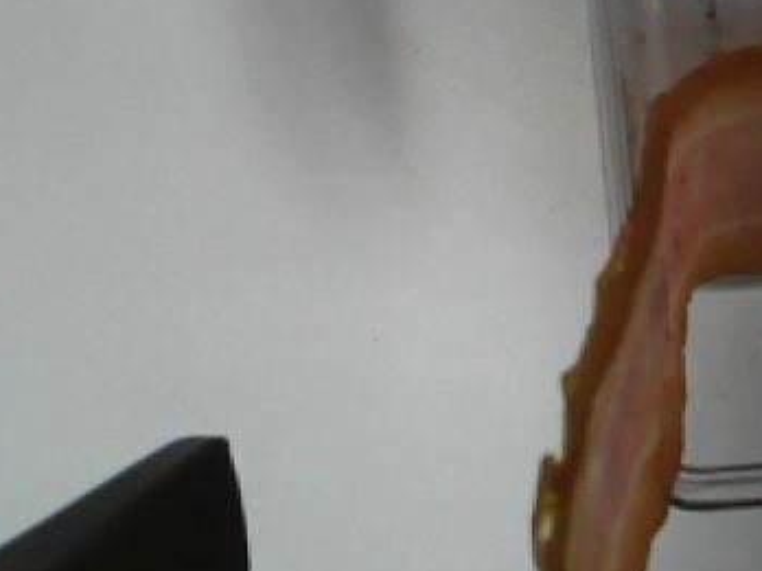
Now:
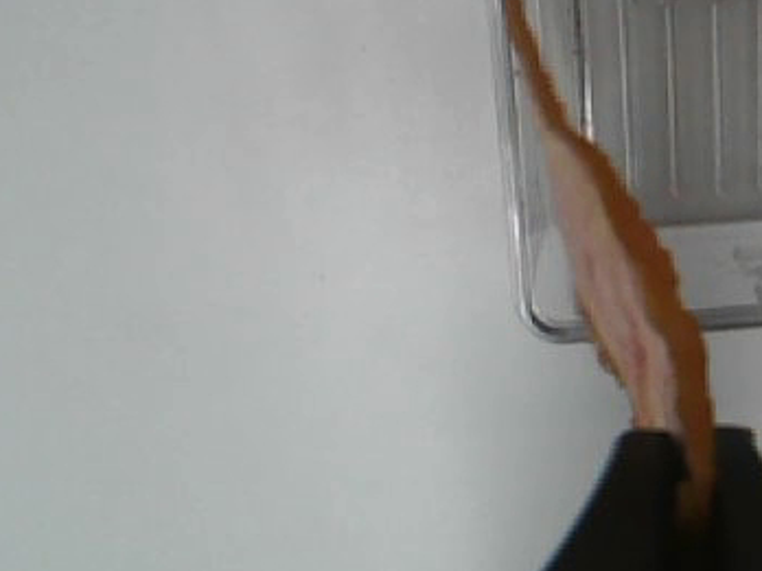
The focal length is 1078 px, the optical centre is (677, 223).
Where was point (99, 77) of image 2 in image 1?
[66, 95]
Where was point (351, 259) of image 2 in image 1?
[409, 322]
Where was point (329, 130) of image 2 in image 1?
[374, 160]
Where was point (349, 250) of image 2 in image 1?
[406, 311]
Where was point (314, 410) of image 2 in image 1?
[369, 499]
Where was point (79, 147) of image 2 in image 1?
[50, 185]
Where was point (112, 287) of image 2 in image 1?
[109, 356]
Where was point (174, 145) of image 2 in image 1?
[171, 181]
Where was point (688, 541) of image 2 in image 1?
on the gripper
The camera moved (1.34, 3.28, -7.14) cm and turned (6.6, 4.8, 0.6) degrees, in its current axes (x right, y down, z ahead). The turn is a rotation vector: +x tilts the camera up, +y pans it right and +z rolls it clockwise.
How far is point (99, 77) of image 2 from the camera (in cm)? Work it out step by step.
Match in image 1: (66, 95)
Lens distortion: too large to triangulate
Depth by eye ≈ 24.2 cm
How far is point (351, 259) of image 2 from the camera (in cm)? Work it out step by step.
Match in image 1: (409, 322)
Lens distortion: small
With the camera's turn undone = (409, 322) rotated by (-6.6, -4.8, -0.6) degrees = (307, 457)
Disparity in y = 457 - 259 = 198 px
Pixels from centre = 457 - 223 = 234 px
Depth = (focal length × move down - pixels from centre × move ahead) / disparity = (1078 × 3.28 - 234 × (-7.14)) / 198 = (3535.84 - (-1670.76)) / 198 = 5206.6 / 198 = 26.3 cm
